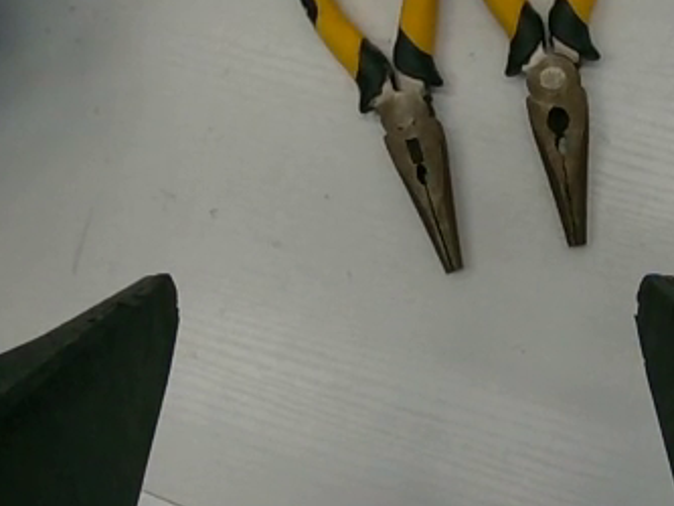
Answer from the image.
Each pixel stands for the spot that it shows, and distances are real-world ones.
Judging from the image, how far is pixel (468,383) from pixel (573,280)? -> 5.3 cm.
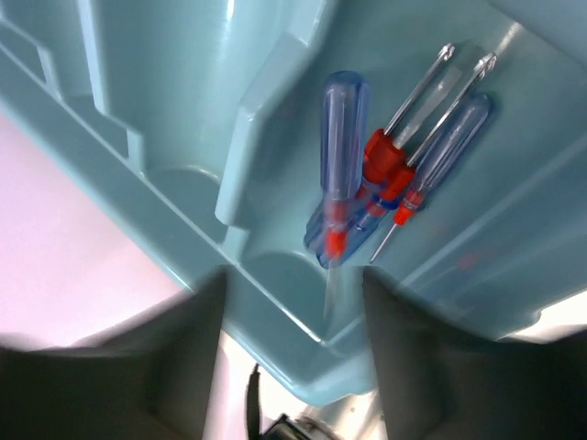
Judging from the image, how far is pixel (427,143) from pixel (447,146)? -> 1.0 cm.
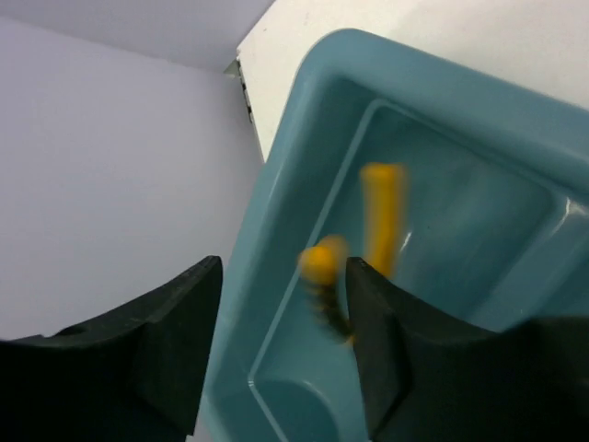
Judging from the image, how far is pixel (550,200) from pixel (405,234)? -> 9.5 cm.
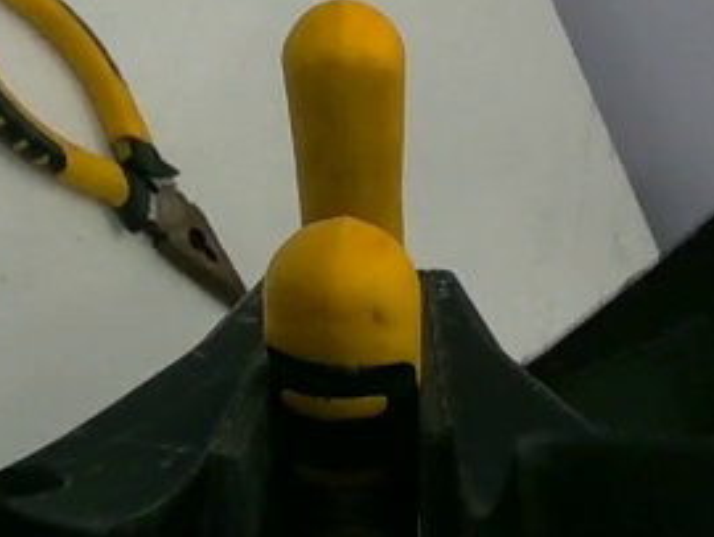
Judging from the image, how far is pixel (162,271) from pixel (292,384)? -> 29.8 cm.
